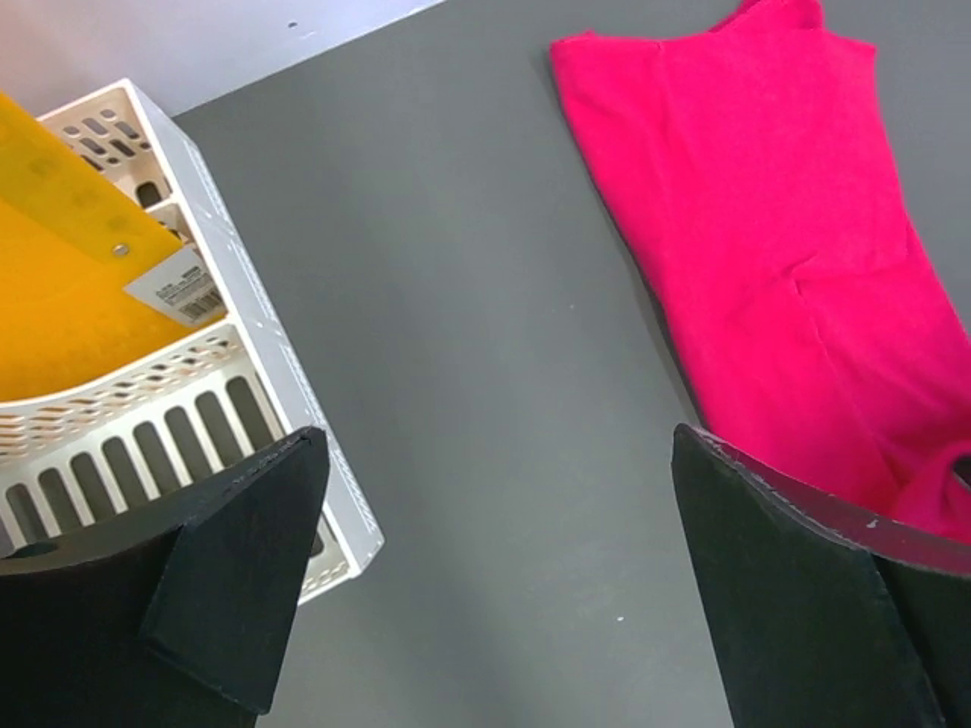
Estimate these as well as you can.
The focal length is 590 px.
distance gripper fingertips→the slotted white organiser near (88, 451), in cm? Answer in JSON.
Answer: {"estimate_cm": 38.7}
